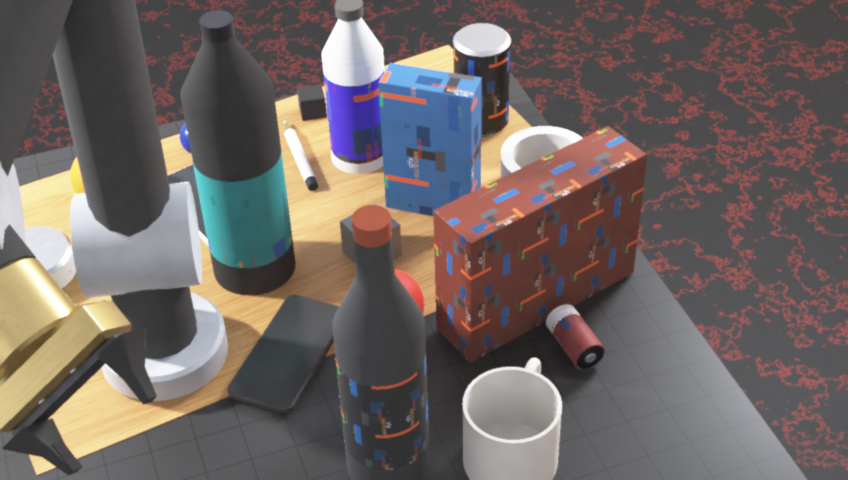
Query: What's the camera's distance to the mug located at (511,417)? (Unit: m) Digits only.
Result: 1.20
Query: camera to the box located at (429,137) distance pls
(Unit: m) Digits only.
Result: 1.36
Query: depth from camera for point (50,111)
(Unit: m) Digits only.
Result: 2.94
